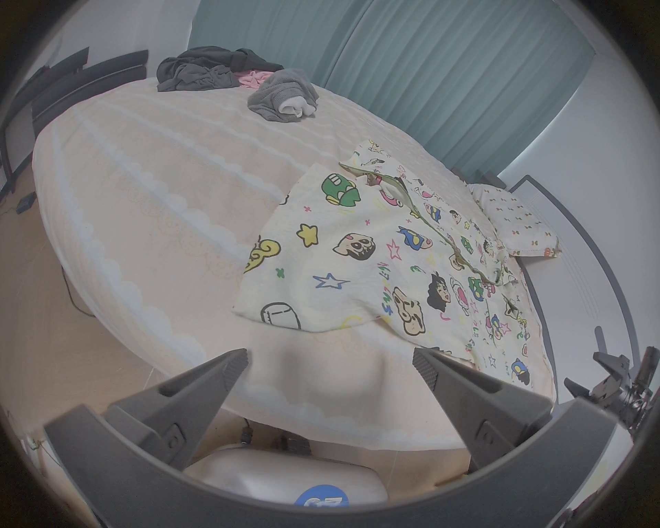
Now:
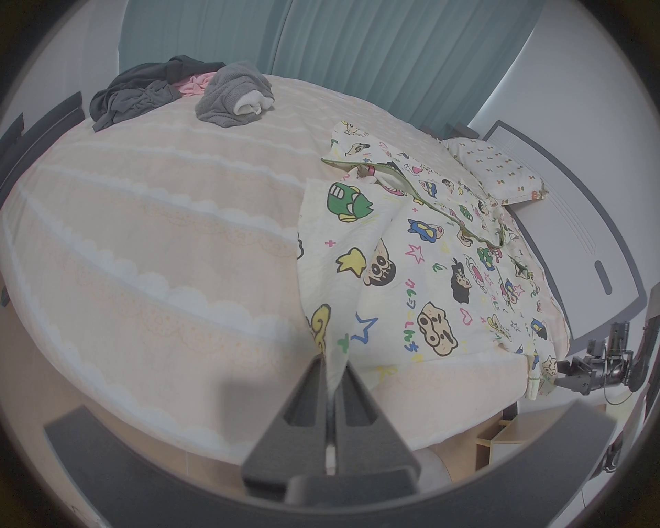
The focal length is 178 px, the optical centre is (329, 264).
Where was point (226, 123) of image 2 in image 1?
[270, 117]
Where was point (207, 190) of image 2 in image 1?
[238, 158]
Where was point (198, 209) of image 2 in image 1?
[228, 168]
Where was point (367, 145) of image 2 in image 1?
[382, 161]
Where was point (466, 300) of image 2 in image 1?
[442, 309]
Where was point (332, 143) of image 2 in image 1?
[353, 153]
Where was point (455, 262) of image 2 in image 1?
[436, 274]
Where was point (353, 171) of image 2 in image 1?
[363, 178]
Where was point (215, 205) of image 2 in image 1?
[241, 169]
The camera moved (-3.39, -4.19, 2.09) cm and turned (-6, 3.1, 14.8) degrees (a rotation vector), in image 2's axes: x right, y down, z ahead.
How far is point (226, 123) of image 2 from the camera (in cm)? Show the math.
Match in image 1: (270, 117)
Lens distortion: too large to triangulate
Depth by eye ≈ 22.1 cm
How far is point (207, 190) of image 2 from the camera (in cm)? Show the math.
Match in image 1: (238, 158)
Lens distortion: too large to triangulate
Depth by eye ≈ 14.0 cm
